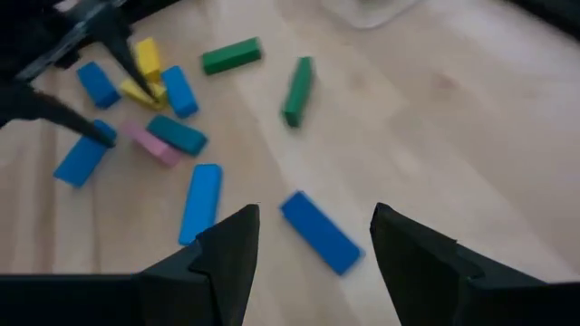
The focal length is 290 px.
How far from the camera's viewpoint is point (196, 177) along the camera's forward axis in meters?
0.276

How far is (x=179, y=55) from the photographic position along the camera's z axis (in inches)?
15.69

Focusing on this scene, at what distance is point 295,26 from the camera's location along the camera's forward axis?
37.5 cm

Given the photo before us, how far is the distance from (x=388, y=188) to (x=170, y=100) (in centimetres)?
25.7

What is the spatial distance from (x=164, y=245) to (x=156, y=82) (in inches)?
8.80

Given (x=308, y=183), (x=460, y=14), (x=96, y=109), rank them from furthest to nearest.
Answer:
(x=96, y=109)
(x=460, y=14)
(x=308, y=183)

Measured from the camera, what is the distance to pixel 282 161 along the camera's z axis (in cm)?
28.2

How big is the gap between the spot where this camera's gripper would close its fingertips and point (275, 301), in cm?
14.4

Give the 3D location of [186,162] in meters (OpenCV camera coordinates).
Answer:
(-0.109, -0.003, 0.306)

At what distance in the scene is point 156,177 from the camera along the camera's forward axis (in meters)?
0.305

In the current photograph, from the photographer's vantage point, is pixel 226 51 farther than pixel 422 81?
Yes

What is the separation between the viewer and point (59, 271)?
27.6 cm

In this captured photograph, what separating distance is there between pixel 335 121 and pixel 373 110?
3.8cm

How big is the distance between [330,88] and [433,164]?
0.131 metres

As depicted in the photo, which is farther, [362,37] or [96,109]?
[96,109]

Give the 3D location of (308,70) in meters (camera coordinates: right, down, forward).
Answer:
(0.019, -0.098, 0.302)

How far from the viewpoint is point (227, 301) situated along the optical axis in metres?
0.068

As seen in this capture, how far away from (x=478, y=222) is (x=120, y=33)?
1.049 ft

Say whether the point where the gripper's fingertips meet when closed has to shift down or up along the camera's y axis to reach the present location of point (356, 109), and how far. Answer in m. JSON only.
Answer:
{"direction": "up", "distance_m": 0.074}

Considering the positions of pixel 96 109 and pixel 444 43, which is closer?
pixel 444 43

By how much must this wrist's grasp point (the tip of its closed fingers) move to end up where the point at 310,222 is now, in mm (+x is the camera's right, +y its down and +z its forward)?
(5, 27, 123)

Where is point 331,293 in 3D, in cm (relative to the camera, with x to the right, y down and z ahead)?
(3.0, 9.6, 21.7)

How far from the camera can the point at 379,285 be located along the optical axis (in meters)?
0.213

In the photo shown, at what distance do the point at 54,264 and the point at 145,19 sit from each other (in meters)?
0.378

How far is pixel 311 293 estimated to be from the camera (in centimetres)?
22.0

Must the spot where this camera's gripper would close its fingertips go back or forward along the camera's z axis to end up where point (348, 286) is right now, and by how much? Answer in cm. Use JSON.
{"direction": "forward", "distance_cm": 10.8}

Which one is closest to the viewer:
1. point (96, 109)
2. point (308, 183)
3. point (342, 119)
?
point (308, 183)
